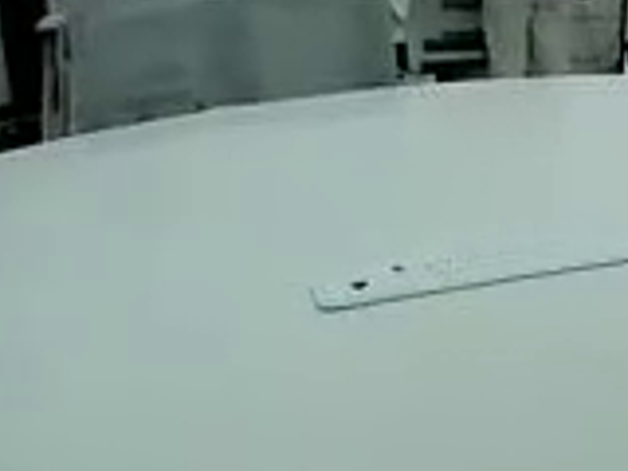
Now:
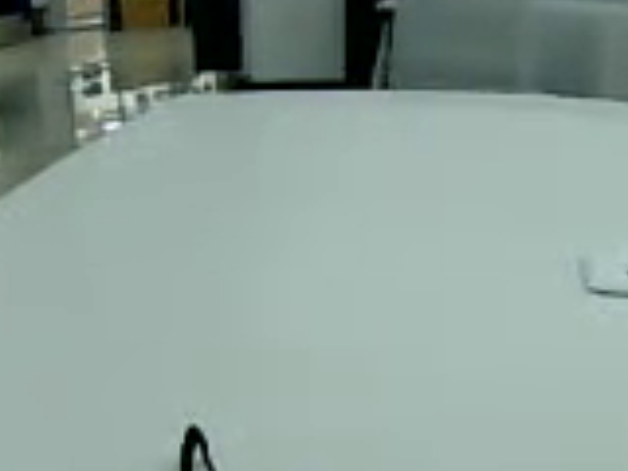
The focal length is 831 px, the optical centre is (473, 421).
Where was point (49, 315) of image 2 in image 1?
out of view
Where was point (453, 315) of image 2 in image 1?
[222, 359]
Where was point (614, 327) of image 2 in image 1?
[354, 337]
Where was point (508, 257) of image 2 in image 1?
[247, 290]
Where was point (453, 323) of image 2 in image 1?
[225, 366]
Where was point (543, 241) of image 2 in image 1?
[271, 268]
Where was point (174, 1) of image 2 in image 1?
out of view
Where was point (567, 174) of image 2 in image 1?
[270, 192]
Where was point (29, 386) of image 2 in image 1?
out of view
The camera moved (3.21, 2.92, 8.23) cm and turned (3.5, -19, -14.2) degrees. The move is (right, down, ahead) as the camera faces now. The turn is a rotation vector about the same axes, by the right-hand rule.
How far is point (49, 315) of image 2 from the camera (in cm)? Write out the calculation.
In image 1: out of view, so can't triangulate
Estimated depth ≈ 38.9 cm
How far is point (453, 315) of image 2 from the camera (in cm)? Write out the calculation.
In image 1: (222, 359)
Lens distortion: too large to triangulate
Estimated depth ≈ 39.9 cm
